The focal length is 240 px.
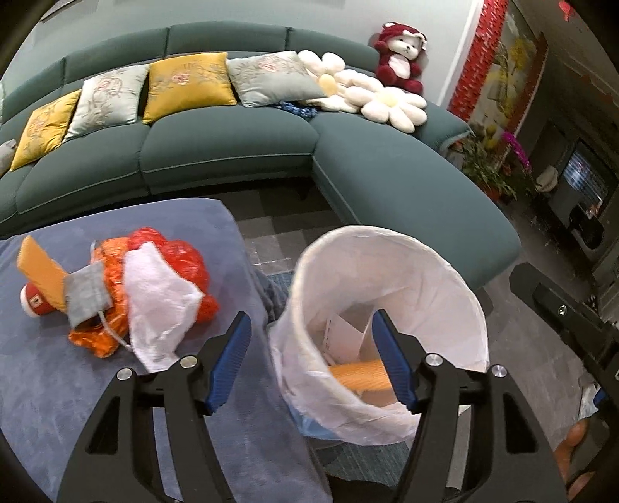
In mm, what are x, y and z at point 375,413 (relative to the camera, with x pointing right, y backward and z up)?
(49, -143, -120)

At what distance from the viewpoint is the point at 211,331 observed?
254 mm

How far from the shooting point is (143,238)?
231 mm

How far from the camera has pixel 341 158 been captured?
0.787 m

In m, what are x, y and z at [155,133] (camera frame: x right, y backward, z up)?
(-0.595, -0.690, 0.451)

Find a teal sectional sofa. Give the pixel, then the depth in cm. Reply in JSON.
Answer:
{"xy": [232, 151], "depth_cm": 77.6}

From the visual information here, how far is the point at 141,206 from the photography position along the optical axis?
364 mm

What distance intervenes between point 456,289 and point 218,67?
1.297 m

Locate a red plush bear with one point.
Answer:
(400, 54)

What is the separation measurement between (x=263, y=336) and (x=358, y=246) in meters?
0.166

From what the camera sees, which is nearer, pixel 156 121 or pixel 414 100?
pixel 156 121

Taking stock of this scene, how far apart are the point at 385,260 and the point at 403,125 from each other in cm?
112.9

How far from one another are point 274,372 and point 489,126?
2.578m

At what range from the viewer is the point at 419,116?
3.689 ft

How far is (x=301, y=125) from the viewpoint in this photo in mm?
893

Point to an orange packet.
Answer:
(358, 375)

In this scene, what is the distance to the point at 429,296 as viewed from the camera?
322 mm

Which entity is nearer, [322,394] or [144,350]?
[322,394]

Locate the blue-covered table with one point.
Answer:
[47,387]

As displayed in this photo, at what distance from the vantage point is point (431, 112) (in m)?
1.149

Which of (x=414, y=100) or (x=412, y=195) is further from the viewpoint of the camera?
(x=414, y=100)

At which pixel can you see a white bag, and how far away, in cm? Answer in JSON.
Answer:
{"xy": [437, 294], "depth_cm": 31.1}
